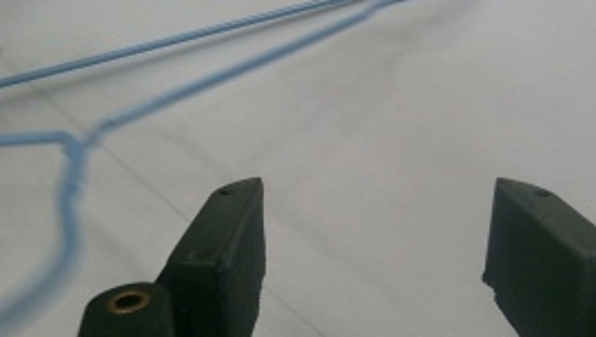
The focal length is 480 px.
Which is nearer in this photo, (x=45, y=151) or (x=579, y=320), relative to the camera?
(x=579, y=320)

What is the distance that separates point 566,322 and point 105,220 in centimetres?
19.8

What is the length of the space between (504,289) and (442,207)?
0.119 metres

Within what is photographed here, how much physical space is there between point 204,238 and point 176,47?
21.4 centimetres

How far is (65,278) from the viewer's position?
21.0 cm

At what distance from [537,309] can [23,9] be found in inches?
12.53

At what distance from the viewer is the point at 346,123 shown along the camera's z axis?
0.235 meters

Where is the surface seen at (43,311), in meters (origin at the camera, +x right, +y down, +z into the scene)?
(-0.105, 0.060, 0.204)

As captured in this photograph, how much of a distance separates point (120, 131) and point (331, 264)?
0.126 meters

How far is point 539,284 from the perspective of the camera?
0.078 metres

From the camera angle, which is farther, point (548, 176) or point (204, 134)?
point (204, 134)

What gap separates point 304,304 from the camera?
0.634ft

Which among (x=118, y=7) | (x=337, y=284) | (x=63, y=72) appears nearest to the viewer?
(x=337, y=284)

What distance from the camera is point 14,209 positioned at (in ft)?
0.755

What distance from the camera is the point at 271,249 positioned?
20.7 cm

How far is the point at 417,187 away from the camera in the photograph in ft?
0.701

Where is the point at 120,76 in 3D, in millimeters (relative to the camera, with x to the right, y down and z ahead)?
(-93, -48, 264)

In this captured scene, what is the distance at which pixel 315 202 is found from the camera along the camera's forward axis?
21.5 centimetres

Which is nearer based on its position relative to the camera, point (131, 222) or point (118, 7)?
point (131, 222)

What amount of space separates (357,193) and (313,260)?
0.037 meters

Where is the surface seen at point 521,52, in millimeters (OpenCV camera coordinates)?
(117, -61, 246)

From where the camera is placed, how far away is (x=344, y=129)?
0.764 ft

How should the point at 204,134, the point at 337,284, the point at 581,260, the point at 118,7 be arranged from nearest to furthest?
the point at 581,260, the point at 337,284, the point at 204,134, the point at 118,7
